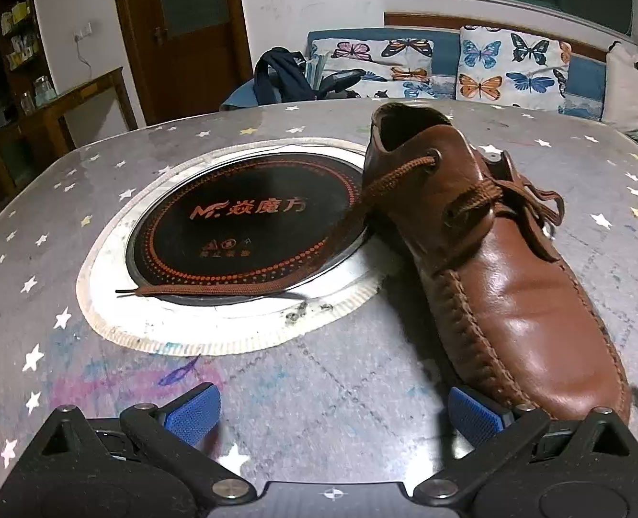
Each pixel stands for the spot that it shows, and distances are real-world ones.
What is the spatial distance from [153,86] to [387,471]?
2700 millimetres

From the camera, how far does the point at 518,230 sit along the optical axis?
14.9 cm

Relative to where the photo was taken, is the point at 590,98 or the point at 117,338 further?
the point at 590,98

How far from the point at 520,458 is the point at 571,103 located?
221.5 cm

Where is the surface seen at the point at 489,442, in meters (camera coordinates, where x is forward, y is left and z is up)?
(0.070, -0.041, -0.043)

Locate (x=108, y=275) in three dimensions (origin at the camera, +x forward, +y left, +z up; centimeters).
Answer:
(27.0, 18.3, -0.9)

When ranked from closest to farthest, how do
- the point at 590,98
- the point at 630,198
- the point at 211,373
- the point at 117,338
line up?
the point at 211,373, the point at 117,338, the point at 630,198, the point at 590,98

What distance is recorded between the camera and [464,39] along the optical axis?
4.849 ft

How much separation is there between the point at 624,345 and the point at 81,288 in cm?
41.1

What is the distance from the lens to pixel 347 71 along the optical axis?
1338 millimetres

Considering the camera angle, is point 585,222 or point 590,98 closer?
point 585,222

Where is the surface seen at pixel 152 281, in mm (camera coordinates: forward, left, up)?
(258, 131, -15)

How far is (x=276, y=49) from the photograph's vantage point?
1.20 m

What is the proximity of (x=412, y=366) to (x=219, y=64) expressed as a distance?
2.53 meters

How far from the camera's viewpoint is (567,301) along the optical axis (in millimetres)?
135

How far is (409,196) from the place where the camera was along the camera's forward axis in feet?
0.55

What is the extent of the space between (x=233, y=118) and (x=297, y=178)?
28.0 centimetres

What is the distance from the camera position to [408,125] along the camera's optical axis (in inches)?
9.76

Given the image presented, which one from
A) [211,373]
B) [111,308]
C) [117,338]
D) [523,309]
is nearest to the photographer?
[523,309]

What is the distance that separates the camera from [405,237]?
0.583ft

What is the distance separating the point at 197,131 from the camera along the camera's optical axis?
0.53 meters

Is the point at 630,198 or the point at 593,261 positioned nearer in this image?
the point at 593,261

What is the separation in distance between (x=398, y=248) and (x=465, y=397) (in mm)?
145
